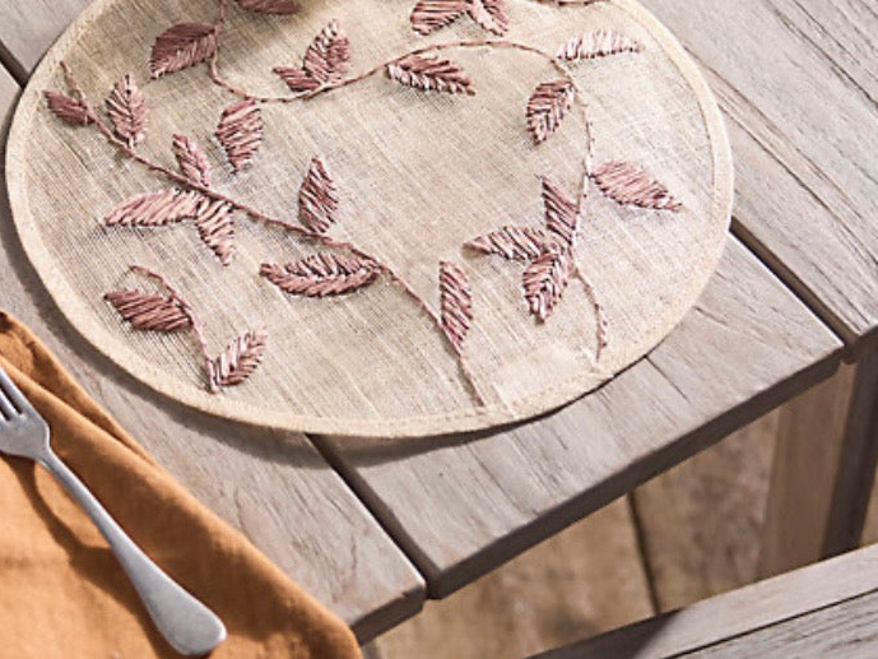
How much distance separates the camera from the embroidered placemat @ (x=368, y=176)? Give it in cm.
125.1cm.

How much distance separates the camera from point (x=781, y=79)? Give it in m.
1.300m.

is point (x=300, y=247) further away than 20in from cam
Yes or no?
Yes.

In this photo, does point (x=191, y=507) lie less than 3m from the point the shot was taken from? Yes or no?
Yes.

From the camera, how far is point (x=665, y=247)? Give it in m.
1.220m.

